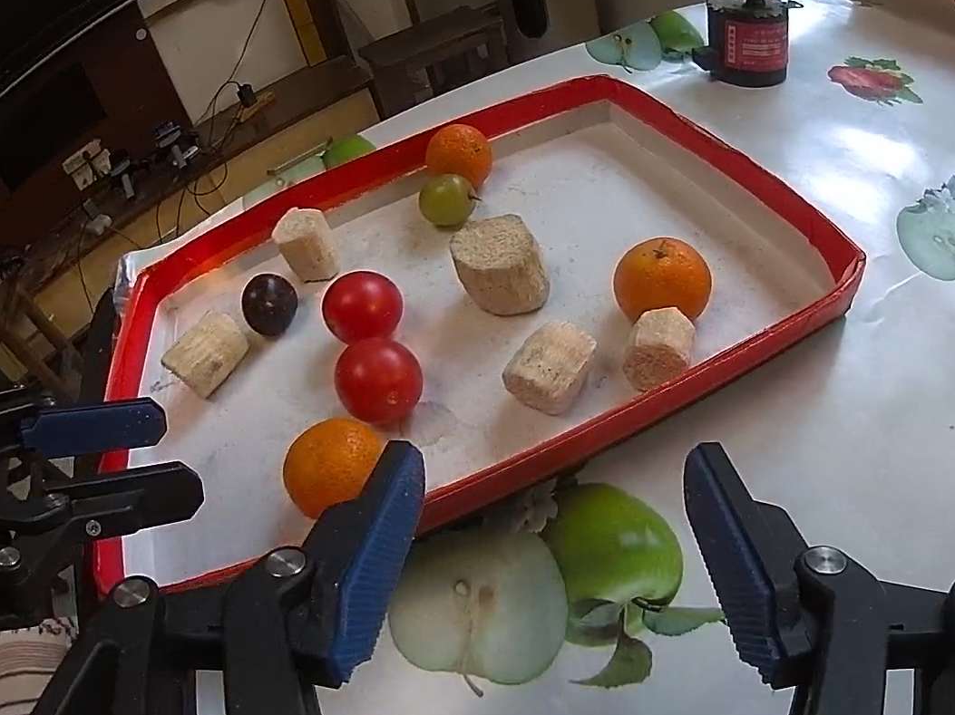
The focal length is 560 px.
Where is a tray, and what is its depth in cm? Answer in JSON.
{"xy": [599, 165], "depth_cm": 29.2}
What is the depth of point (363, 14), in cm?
178.0
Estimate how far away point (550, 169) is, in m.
0.296
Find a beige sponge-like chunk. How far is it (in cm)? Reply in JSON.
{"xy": [498, 255], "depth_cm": 21.1}
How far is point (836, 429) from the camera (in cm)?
17.2
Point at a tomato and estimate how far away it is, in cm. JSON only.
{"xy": [377, 373], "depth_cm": 18.1}
